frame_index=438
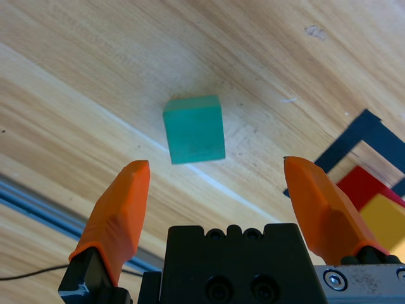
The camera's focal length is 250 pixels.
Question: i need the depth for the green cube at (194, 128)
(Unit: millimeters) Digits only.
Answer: 172

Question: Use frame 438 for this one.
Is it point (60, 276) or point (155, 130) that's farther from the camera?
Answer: point (60, 276)

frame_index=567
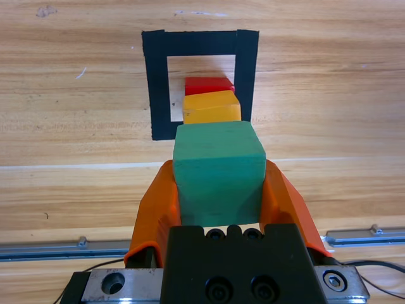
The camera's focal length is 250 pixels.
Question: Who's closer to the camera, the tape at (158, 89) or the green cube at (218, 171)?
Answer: green cube

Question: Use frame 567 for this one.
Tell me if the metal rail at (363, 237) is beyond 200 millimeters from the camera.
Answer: yes

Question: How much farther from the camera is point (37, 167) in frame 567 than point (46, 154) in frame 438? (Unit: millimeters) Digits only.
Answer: 45

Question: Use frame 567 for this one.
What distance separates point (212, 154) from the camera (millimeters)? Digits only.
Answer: 109

